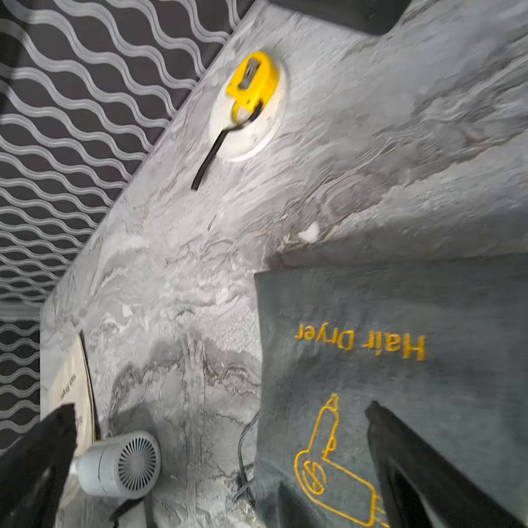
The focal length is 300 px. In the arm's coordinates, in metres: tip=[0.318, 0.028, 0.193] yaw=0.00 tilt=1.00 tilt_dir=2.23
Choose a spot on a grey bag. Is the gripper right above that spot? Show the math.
Grey bag: at (447, 339)
Going straight down, the gripper lands at: (361, 388)
Offset right in the image ≈ 0.046 m
Offset up in the image ≈ 0.027 m
Image right, in the arm's axes = (cos(yaw), sin(yaw)) = (cos(0.00), sin(0.00)) = (1.000, 0.000)
Image up, in the arm's axes = (-sin(yaw), cos(yaw)) = (0.000, 1.000)
Move = offset right * image right + offset up * image up = 0.046 * (1.000, 0.000) + 0.027 * (0.000, 1.000) = (0.046, 0.027) m
New position = tip + move = (0.318, 0.028) + (0.046, 0.027) = (0.364, 0.055) m
Distance to move = sqrt(0.046^2 + 0.027^2) = 0.053 m
Lined up (within 0.02 m)? 0.053 >= 0.02, so no
